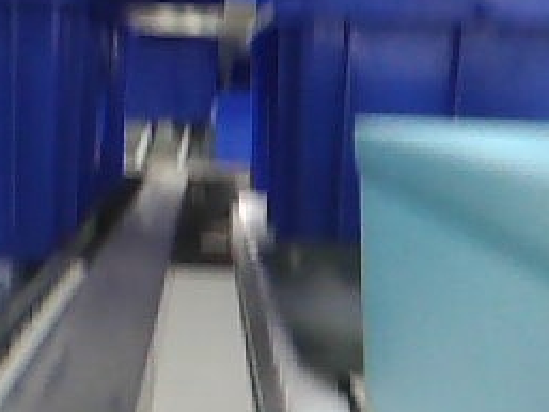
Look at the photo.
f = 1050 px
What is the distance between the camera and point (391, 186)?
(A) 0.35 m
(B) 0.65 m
(A)

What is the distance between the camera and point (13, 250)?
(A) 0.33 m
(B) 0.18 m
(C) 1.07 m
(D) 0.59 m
(D)

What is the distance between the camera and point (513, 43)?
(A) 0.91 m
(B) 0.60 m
(B)

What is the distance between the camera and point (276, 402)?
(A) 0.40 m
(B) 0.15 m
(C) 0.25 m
(A)

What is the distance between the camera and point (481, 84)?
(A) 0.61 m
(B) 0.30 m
(A)

